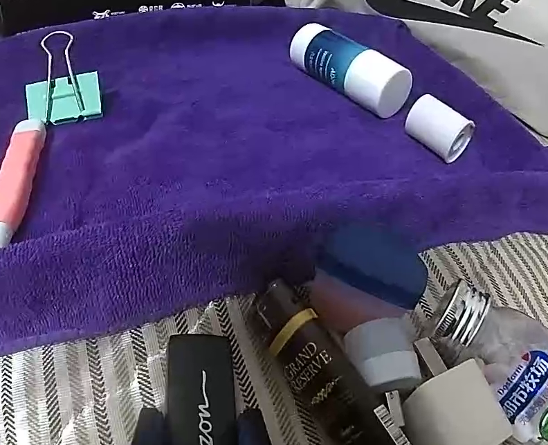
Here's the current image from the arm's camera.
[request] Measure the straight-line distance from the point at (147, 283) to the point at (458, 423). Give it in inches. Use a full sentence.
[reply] A string stretched from the point at (147, 283) to the point at (458, 423) would measure 4 inches.
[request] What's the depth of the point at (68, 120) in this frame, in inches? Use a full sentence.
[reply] Judging by eye, the point at (68, 120) is 8 inches from the camera.
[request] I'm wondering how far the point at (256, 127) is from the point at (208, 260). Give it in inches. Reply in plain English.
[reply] Straight-line distance, the point at (208, 260) to the point at (256, 127): 4 inches.
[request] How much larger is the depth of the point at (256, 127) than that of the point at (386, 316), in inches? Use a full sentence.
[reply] Behind the point at (386, 316), at a greater camera distance, sits the point at (256, 127), by 4 inches.
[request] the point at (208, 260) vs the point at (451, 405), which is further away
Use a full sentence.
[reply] Given the point at (208, 260) and the point at (451, 405), the farther one from the lens is the point at (208, 260).
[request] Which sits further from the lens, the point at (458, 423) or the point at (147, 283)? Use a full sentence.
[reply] For the point at (147, 283) versus the point at (458, 423), the deeper object is the point at (147, 283).
